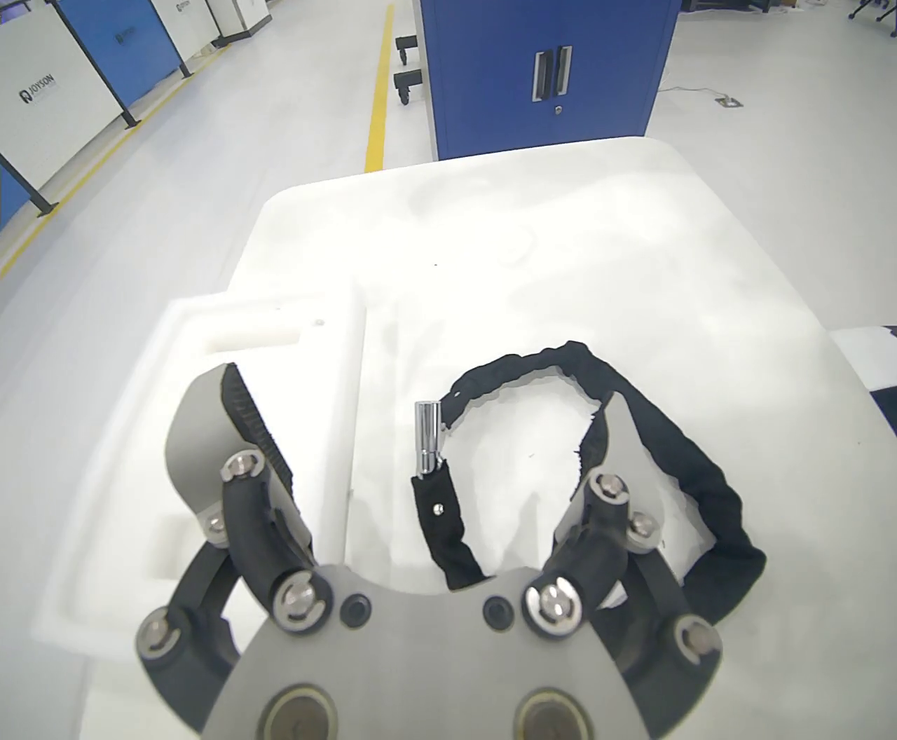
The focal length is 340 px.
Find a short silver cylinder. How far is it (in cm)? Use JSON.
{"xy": [427, 436], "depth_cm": 22.6}
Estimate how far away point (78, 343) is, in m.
1.322
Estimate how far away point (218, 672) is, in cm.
6.0
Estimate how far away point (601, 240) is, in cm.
36.0
